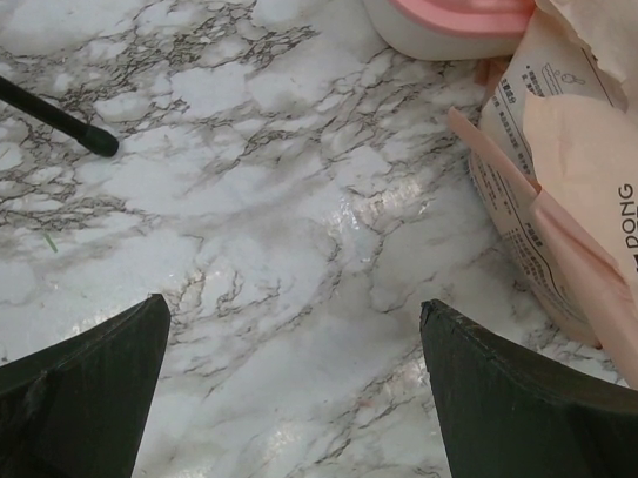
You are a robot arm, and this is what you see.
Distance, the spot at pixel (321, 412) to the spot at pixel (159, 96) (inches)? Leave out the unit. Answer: 10.6
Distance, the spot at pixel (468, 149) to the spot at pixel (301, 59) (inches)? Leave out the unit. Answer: 6.1
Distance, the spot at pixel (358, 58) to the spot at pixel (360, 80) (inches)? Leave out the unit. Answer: 0.8
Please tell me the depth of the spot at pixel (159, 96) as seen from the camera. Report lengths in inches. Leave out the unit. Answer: 13.9
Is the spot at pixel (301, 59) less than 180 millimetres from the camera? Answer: Nope
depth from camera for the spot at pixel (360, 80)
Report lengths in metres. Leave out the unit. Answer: 0.378
